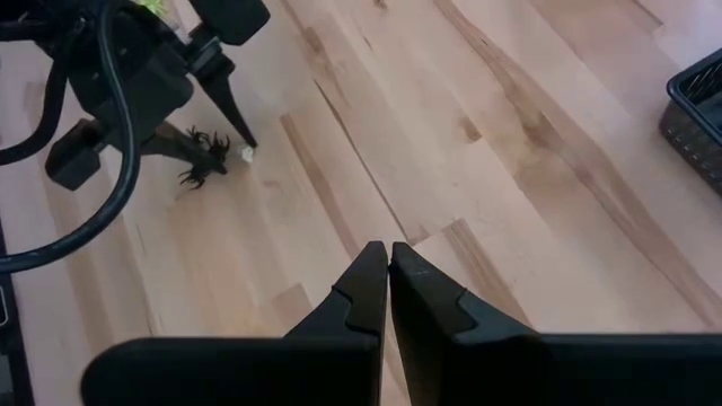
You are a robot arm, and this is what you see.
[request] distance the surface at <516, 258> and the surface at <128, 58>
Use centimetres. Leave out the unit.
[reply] 26.2
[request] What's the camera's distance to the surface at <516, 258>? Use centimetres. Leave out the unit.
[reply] 24.8
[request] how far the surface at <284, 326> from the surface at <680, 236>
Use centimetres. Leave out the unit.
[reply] 27.3
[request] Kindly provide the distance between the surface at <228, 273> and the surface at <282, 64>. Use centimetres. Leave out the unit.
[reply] 18.9
